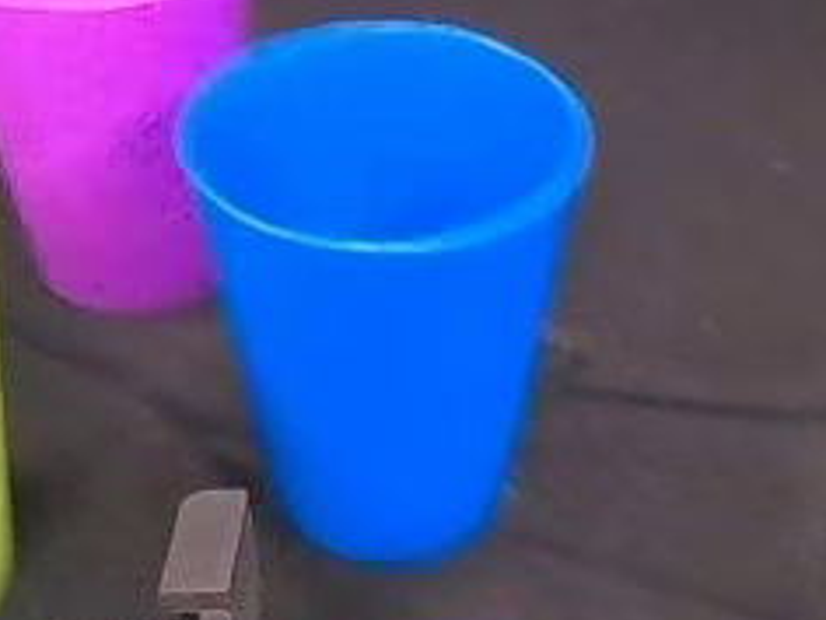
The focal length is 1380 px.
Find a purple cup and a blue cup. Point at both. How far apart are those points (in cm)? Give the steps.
Purple cup: pixel (96, 68), depth ≈ 25.3 cm
Blue cup: pixel (379, 264), depth ≈ 19.3 cm
Gap across the image ≈ 6.6 cm
Depth gap = 25.3 - 19.3 = 6.0 cm
Straight-line distance = sqrt(gap across the image^2 + depth gap^2) = sqrt(6.6^2 + 6.0^2) = 8.9 cm
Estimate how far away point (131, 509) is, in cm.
25.8
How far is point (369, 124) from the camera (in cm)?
25.1
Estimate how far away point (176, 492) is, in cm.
26.2
